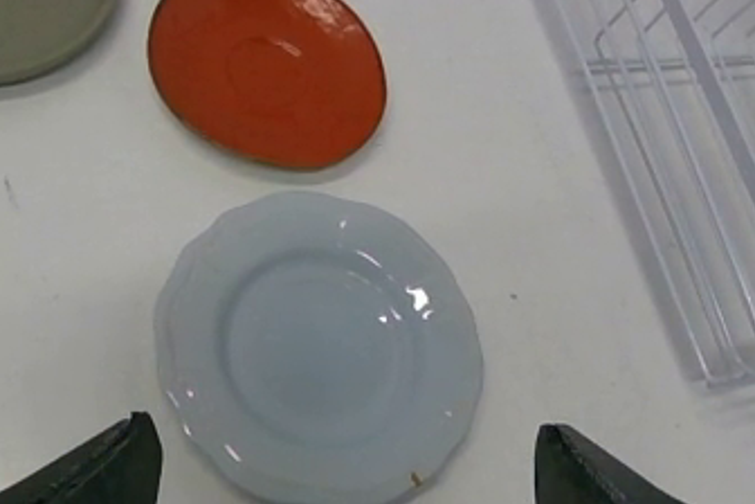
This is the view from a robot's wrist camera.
Is the pale blue-white plate at <320, 352> within a radius of 0.15 m around the gripper fingertips?
1) Yes
2) No
2) No
Are the gripper fingertips closer than 0.16 m to the orange-red plate at <259, 57>?
1) Yes
2) No
2) No
